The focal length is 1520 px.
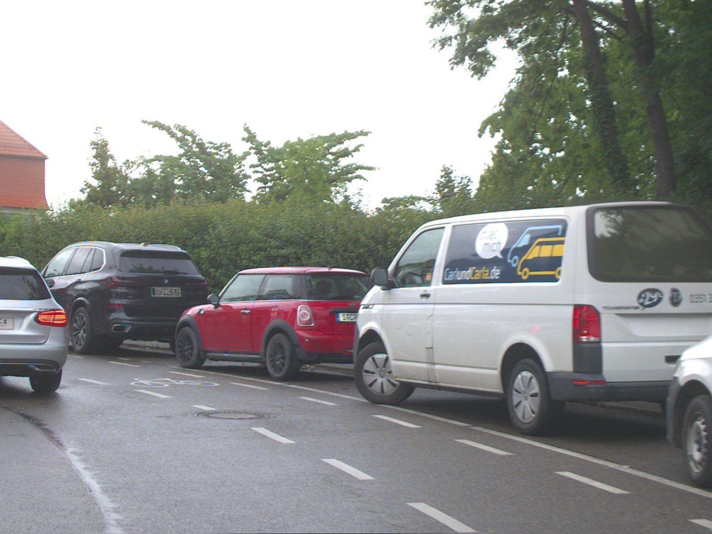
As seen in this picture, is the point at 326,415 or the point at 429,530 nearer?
the point at 429,530

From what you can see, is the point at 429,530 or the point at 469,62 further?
the point at 469,62

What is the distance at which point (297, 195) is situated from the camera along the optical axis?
30122 millimetres

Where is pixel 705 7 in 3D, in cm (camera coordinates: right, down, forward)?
(506, -375, 2223)

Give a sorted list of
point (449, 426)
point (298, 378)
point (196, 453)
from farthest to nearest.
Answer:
point (298, 378), point (449, 426), point (196, 453)

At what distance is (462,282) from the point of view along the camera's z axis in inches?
570

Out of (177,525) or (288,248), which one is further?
(288,248)

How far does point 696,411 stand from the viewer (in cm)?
1057

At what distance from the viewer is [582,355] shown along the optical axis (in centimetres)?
1258

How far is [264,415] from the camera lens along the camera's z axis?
49.2 ft

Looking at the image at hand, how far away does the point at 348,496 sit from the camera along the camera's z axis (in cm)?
1006

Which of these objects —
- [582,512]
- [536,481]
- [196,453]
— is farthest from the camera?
[196,453]

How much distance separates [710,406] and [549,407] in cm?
268

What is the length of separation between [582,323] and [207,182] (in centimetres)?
2504

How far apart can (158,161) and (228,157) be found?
1.71m

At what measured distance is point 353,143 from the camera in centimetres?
3677

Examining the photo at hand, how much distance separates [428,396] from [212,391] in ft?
11.5

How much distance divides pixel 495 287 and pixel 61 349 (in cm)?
436

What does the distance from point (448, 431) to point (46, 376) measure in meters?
3.98

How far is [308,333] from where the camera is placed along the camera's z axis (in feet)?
61.1

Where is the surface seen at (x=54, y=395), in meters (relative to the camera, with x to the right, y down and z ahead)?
(-3.12, 1.33, 15.73)

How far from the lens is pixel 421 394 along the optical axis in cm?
1532

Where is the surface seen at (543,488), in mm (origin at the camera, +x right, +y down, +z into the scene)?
(1305, 1532, 10664)
